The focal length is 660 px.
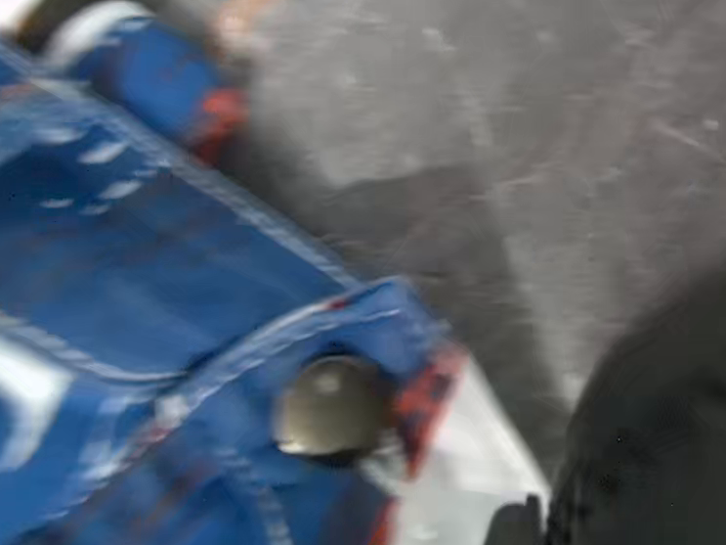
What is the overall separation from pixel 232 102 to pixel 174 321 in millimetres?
41

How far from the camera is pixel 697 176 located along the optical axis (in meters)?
0.098

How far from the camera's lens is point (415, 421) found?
4.68 inches

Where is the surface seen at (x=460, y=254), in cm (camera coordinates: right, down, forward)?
(1.9, -0.3, 12.4)

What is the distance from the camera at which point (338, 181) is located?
0.133m

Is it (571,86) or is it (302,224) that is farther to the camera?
(302,224)

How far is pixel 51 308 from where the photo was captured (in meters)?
0.125

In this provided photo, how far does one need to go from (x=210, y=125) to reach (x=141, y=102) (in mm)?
12

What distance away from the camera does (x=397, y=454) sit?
4.71 inches

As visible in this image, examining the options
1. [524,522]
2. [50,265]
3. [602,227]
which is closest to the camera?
[524,522]

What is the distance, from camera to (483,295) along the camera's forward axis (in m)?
0.123

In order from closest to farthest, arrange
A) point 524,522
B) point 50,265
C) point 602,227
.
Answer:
point 524,522 → point 602,227 → point 50,265

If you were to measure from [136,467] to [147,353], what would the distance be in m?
0.016

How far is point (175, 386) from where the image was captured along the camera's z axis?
0.394 ft

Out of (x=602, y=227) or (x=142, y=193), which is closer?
(x=602, y=227)

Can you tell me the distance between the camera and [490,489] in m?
0.117

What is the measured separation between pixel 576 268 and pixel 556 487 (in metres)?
0.036

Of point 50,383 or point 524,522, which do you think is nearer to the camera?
point 524,522

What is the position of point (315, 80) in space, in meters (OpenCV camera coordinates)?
(-0.008, -0.034, 0.130)

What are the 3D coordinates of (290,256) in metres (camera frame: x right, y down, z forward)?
(-0.011, -0.003, 0.123)

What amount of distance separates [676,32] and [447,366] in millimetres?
66

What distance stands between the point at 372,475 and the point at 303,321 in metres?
0.027

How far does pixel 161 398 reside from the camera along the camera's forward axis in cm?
12.0
